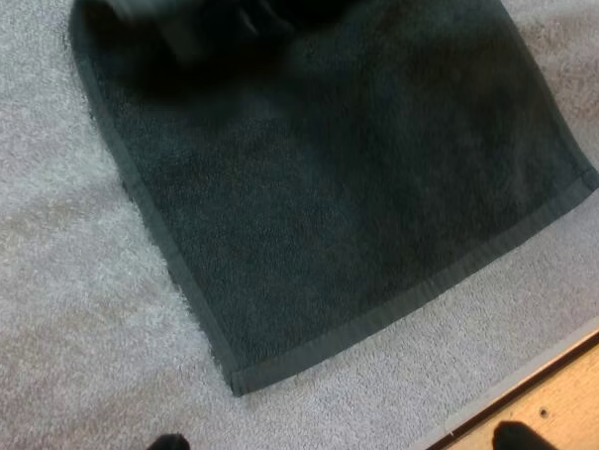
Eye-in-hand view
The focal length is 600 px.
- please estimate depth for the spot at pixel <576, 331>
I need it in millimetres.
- 371 mm
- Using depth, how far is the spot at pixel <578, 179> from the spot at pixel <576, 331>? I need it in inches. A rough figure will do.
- 4 in
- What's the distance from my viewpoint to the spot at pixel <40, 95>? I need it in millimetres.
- 311 mm
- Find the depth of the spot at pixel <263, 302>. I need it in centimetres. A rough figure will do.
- 32 cm
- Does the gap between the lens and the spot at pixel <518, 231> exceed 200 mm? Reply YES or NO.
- YES
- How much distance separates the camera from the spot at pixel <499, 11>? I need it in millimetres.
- 412 mm
